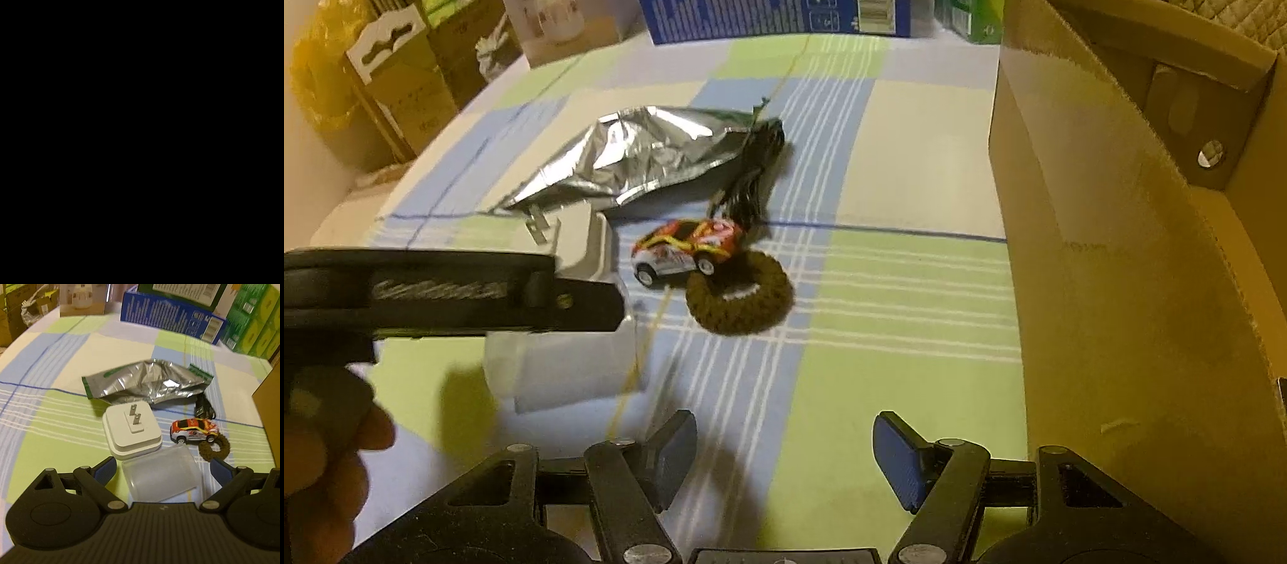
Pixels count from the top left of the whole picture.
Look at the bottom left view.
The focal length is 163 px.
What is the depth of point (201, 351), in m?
0.370
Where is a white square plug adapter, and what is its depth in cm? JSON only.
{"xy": [132, 431], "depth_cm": 17.1}
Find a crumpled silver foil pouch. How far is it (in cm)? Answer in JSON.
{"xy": [146, 382], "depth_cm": 21.5}
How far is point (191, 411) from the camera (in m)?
0.250
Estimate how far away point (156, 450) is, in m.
0.191
